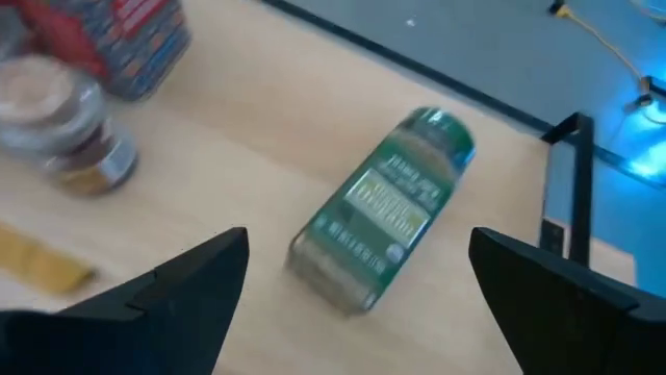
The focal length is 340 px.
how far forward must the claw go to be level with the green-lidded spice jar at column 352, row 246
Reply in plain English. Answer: The forward distance from the fingertips along the gripper's pointing direction to the green-lidded spice jar at column 352, row 246 is 25 mm.
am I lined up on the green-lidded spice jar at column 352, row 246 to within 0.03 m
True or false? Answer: true
